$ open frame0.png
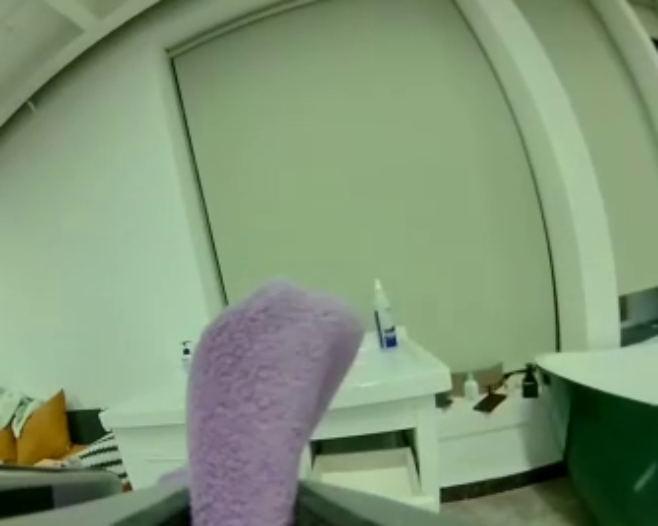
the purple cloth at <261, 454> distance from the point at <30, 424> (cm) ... 198.2
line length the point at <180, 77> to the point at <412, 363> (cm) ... 175.3
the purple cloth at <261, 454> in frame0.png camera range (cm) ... 7.1
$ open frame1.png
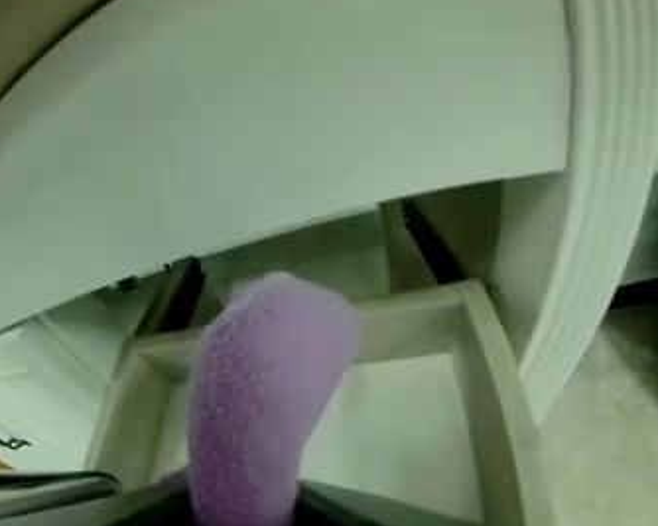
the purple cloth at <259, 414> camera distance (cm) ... 6.9
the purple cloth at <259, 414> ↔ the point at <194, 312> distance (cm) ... 28.6
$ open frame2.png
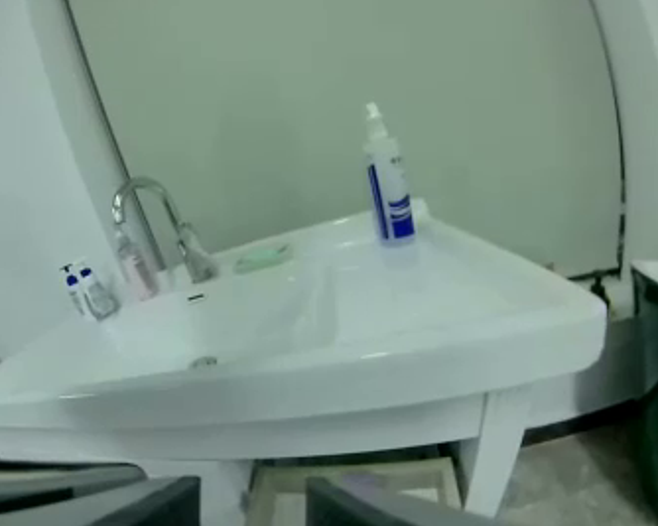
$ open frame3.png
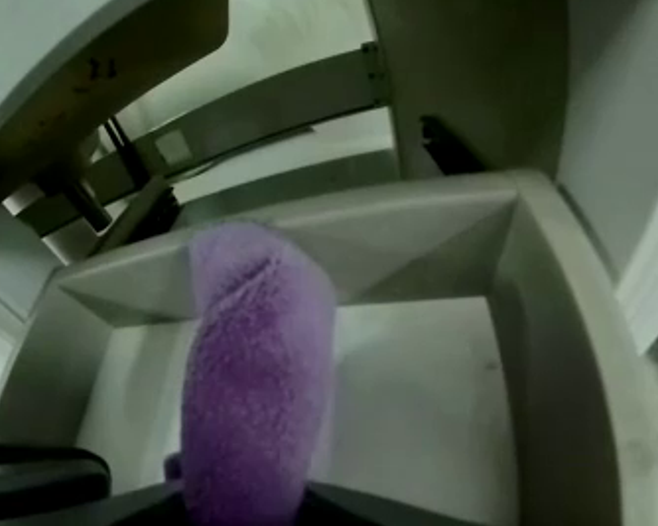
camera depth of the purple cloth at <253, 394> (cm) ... 6.6
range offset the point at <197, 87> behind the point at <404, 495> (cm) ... 31.4
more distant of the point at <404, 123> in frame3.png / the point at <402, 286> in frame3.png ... point at <404, 123> in frame3.png
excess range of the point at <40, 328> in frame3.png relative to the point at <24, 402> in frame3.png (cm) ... 2.2
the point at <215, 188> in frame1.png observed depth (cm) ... 9.5
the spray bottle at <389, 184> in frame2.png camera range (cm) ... 51.2
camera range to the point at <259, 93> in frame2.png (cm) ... 75.3
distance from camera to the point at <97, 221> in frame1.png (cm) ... 9.3
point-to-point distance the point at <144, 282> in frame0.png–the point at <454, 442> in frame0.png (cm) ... 150.9
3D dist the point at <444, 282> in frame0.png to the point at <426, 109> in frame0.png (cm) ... 78.7
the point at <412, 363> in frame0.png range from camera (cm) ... 76.7
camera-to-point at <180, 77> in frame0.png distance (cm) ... 142.3
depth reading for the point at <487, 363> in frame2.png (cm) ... 19.4
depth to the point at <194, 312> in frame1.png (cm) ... 31.8
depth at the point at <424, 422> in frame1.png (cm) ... 16.8
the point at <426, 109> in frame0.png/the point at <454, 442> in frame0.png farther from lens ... point at <426, 109> in frame0.png
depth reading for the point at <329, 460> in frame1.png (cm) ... 16.0
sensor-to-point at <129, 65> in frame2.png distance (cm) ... 70.0
